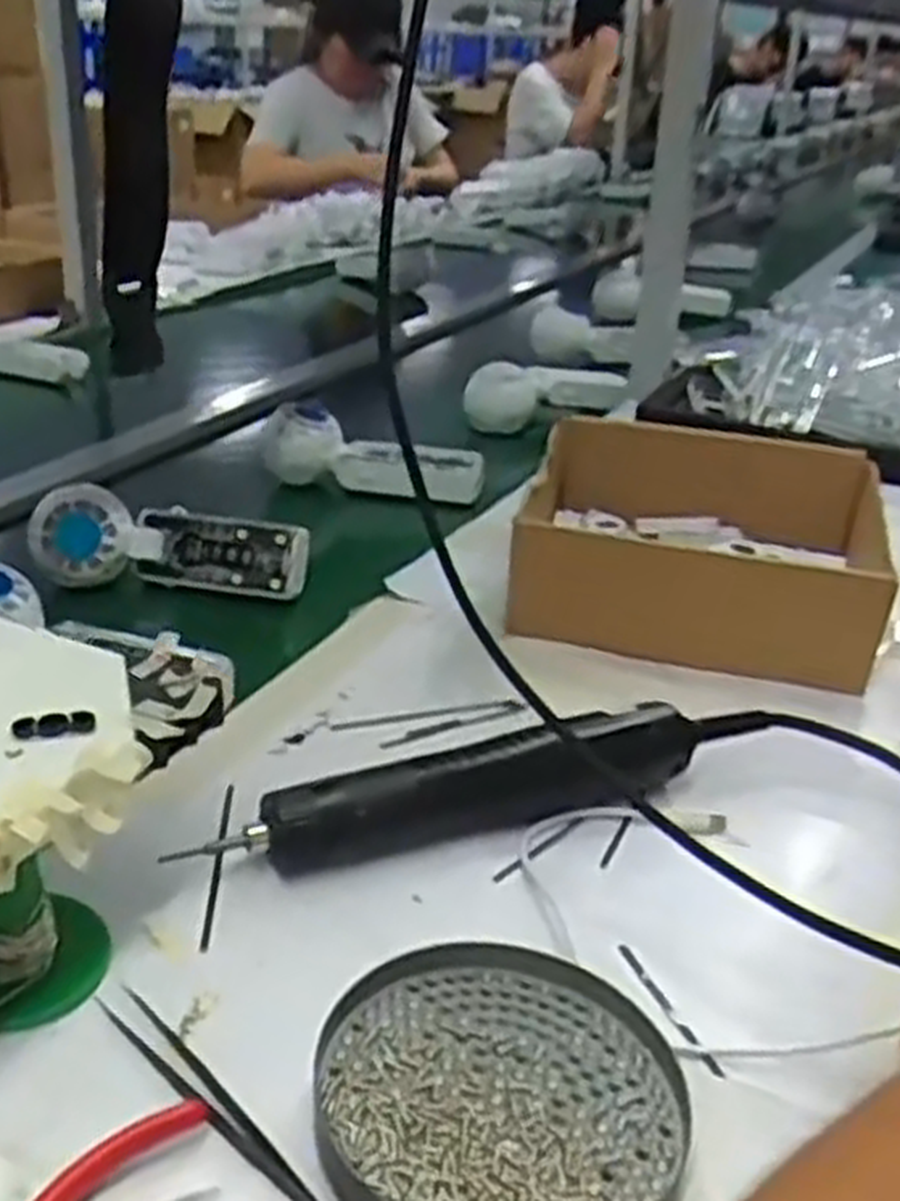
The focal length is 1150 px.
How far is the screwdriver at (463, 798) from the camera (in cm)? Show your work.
Edge pixels: (157, 861), (702, 732)
True size across the line of sight ≈ 24.1 cm
Size in pixels = √((702 − 157)² + (861 − 732)²) = 560 px
Depth = focal length × true size / size in pixels = 1150 × 24.1 / 560 = 49.5 cm
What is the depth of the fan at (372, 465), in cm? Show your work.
Edge pixels: (262, 437), (484, 465)
True size across the line of sight ≈ 16.8 cm
Size in pixels = √((484 − 262)² + (465 − 437)²) = 224 px
Depth = focal length × true size / size in pixels = 1150 × 16.8 / 224 = 86.2 cm
